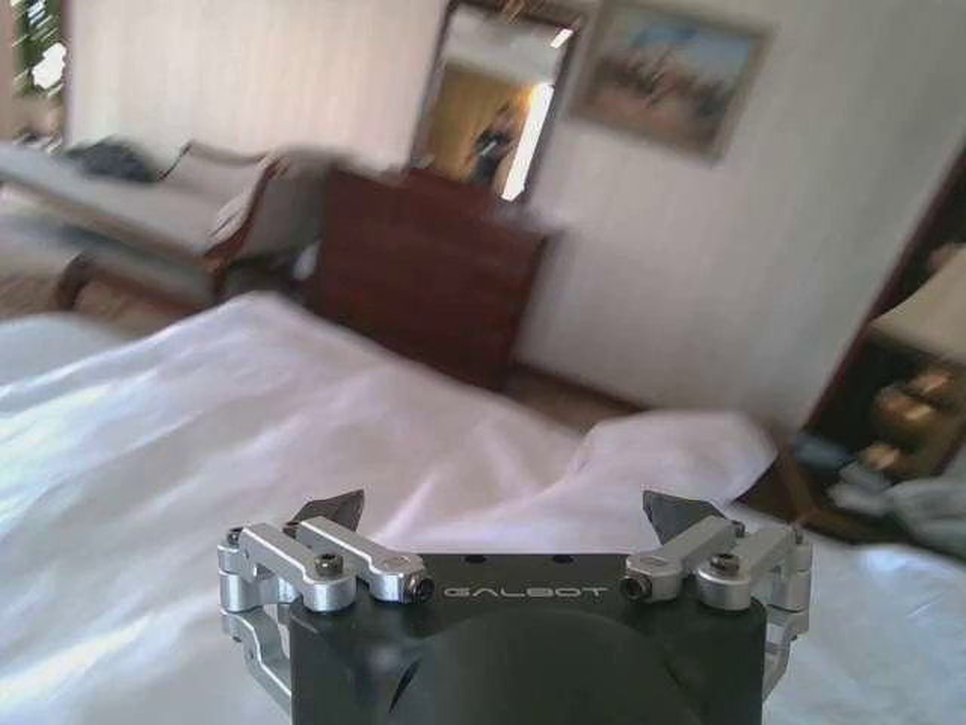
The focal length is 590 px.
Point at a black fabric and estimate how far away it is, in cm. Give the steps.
Location: (112, 159)
Edge pixels: (67, 152), (153, 166)
Span in pixels = √((153 − 67)² + (166 − 152)²) = 87 px
True span ≈ 48.1 cm
Depth = focal length × true span ÷ span in pixels = 590 × 48.1 ÷ 87 = 326.2 cm
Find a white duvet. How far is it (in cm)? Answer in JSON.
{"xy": [249, 411], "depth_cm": 108.0}
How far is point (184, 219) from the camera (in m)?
2.891
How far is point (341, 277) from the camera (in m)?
2.931
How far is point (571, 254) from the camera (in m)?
3.051
